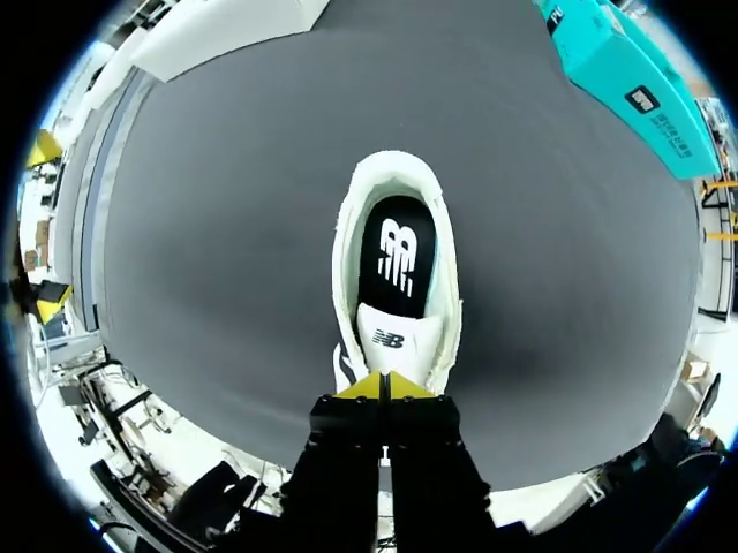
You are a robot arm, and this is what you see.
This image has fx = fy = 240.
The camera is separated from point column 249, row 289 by 0.243m.
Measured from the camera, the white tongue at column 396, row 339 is 0.133m away.
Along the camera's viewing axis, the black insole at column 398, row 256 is 0.187m out.
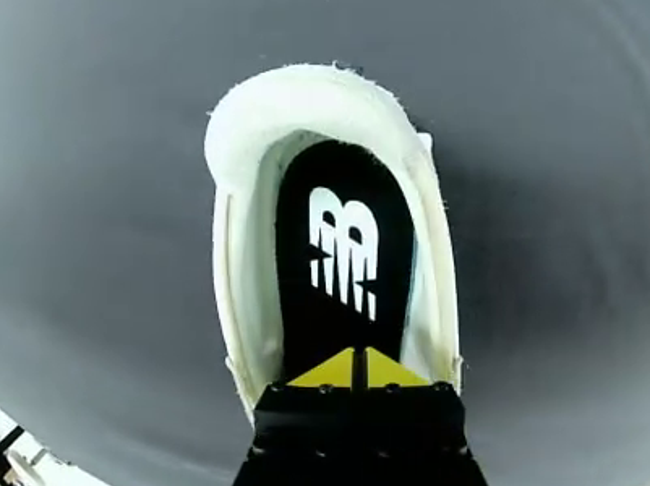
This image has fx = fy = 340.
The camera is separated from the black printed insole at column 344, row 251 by 0.133m.
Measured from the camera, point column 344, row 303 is 0.138m away.
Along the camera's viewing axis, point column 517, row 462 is 0.214m out.
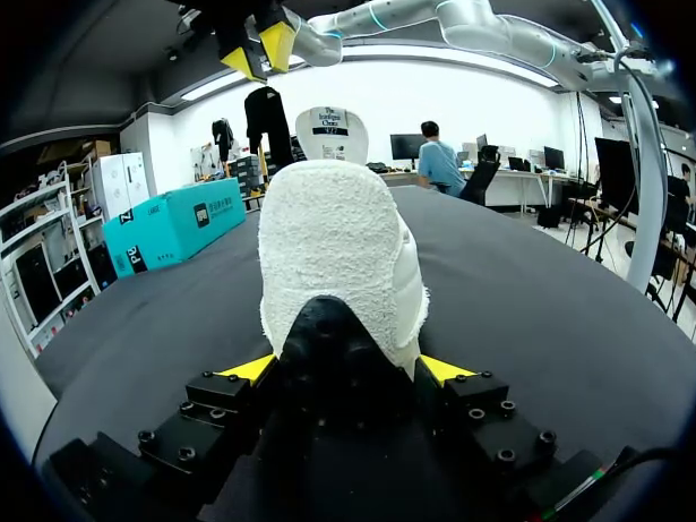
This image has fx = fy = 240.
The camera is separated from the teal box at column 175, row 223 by 0.401m.
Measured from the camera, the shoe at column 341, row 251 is 0.082m away.
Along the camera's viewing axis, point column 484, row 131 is 2.825m out.
